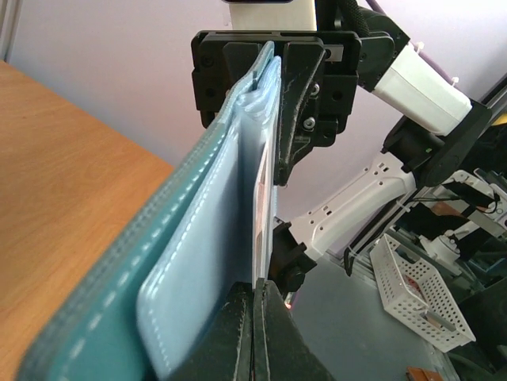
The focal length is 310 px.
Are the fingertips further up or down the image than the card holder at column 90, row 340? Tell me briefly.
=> The fingertips are further up in the image.
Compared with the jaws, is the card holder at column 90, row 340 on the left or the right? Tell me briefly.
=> The card holder at column 90, row 340 lies to the gripper's left.
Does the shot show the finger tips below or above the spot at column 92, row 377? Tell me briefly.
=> In the shot, the finger tips are above the spot at column 92, row 377.
